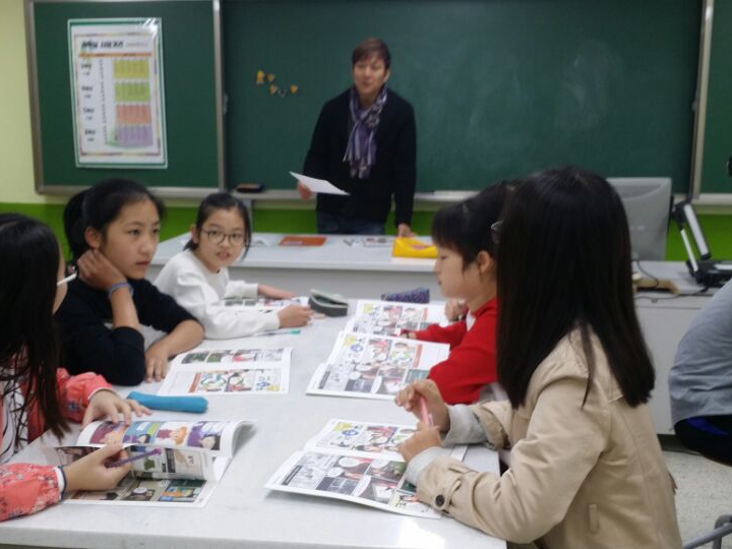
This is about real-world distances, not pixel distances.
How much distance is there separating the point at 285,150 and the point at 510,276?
3.51m

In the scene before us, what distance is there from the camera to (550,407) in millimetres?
1111

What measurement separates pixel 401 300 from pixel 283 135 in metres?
2.24

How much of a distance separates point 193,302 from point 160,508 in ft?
3.53

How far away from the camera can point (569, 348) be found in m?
1.14

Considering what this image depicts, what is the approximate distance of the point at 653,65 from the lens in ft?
13.9

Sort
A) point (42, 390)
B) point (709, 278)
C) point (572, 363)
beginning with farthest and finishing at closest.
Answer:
point (709, 278) → point (42, 390) → point (572, 363)

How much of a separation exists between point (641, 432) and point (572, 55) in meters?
3.50

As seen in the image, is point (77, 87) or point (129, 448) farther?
point (77, 87)

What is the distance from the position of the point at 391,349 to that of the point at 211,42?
3072 millimetres

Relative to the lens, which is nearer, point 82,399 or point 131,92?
point 82,399

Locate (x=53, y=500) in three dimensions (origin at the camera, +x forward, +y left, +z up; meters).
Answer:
(1.12, 0.45, -0.33)

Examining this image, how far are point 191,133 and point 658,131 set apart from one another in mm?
2626

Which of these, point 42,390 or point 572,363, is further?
point 42,390

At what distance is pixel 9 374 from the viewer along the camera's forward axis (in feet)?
4.21

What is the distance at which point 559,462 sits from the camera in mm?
1078

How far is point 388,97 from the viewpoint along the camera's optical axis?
13.1 feet

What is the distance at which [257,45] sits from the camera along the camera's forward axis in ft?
14.5

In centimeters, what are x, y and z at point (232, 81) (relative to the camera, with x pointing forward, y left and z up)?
(450, 77, 111)

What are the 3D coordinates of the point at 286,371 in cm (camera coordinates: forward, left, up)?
(174, 18, -22)

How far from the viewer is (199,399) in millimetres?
1518

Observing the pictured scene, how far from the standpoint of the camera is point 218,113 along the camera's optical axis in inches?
176

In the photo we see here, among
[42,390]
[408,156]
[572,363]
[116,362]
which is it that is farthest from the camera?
[408,156]
